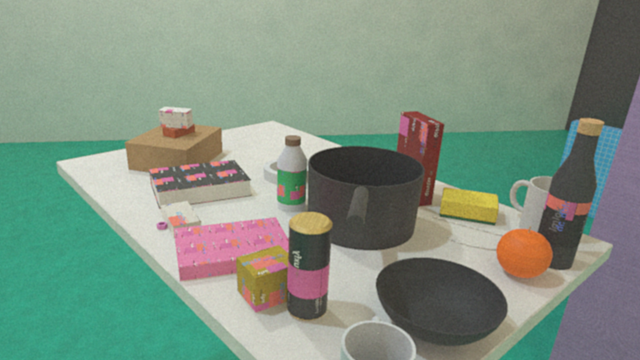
Distance of the spot at (x=409, y=186) from the lens, in metres? Approx. 0.741 metres
distance from camera to the sponge at (x=469, y=206), in metres? Approx. 0.868 metres
Distance from the book at (x=199, y=183) to the box at (x=422, y=147), in metres? Approx. 0.432 metres
Does the box at (x=422, y=147) fall at a range of less than 2 metres from the camera? Yes
